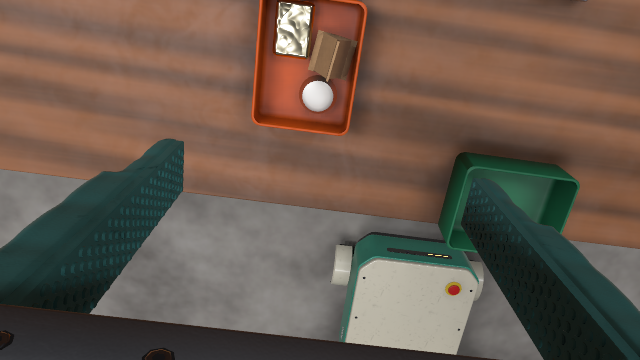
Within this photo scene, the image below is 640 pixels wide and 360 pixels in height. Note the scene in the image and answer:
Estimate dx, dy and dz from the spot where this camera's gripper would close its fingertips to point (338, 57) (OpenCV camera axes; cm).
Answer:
(1.5, -12.0, 23.5)

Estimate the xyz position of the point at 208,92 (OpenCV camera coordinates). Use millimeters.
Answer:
(-119, -93, 489)

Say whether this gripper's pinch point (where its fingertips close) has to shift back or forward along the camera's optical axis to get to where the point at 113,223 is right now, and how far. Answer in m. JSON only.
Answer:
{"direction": "back", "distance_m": 0.075}

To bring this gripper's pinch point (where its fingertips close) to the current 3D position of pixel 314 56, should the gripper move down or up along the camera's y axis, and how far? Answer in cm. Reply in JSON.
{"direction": "up", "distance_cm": 12.6}

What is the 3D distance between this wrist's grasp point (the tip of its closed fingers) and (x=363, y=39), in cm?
29.8

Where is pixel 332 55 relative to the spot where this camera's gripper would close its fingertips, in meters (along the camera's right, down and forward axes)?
(0.009, -0.120, 0.226)

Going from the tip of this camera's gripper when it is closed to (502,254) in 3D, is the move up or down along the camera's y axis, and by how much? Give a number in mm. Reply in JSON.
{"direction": "down", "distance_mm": 25}

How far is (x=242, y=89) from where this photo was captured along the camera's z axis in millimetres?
487

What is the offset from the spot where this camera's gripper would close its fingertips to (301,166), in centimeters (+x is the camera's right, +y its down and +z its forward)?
(-2.4, -1.7, 31.2)

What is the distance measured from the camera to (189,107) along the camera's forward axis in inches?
19.53

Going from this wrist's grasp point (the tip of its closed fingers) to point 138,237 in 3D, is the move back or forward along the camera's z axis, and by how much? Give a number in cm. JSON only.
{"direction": "back", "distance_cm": 5.1}

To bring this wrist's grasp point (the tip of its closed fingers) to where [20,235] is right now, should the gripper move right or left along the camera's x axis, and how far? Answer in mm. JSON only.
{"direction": "left", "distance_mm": 78}

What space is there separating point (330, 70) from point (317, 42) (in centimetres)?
4.7

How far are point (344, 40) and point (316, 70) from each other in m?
0.042

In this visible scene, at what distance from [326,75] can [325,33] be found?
0.141 feet

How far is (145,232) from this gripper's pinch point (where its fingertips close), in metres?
0.081

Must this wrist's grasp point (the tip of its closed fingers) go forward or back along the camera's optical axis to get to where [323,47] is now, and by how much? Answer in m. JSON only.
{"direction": "forward", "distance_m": 0.242}

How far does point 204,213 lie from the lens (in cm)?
150.3

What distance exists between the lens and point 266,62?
47.3 centimetres

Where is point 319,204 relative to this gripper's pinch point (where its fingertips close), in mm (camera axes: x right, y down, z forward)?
(-4, 27, 330)
